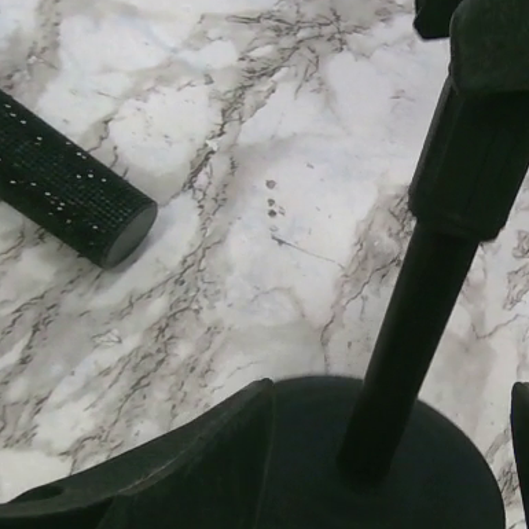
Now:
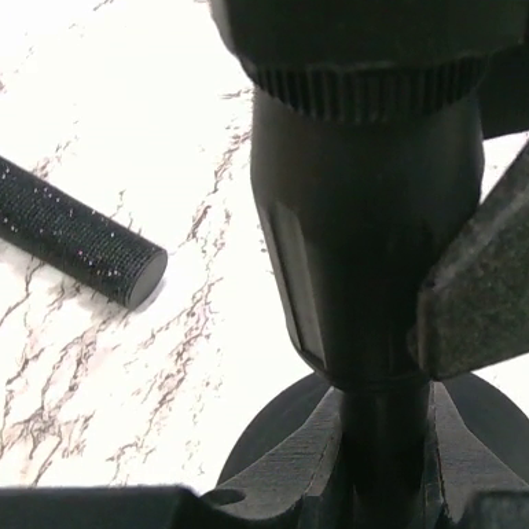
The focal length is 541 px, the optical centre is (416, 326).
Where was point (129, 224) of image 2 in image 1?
[113, 163]
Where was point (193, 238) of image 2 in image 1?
[189, 189]
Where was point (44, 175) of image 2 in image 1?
[5, 89]
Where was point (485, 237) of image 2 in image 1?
moved
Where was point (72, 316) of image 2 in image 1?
[31, 270]
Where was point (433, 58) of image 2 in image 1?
moved
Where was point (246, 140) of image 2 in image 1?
[263, 78]
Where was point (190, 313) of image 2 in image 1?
[178, 281]
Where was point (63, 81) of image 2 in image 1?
out of view
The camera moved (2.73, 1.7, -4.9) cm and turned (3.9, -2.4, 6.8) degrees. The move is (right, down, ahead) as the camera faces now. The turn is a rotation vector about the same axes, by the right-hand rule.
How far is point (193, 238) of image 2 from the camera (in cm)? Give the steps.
In image 1: (189, 189)
Lens distortion: small
Without the rotation = (189, 189) rotated by (-3.9, 2.4, -6.8) degrees = (206, 255)
Parallax in y = 255 − 238 = 17 px
Pixels from centre = 255 − 326 = -71 px
Depth = (focal length × move down − pixels from centre × move ahead) / parallax = (541 × 1.7 − (-71) × (-4.9)) / 17 = (919.7 − 347.9) / 17 = 571.8 / 17 = 33.6 cm
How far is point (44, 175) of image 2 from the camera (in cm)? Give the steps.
In image 1: (5, 89)
Lens distortion: too large to triangulate
Depth by eye ≈ 32.6 cm
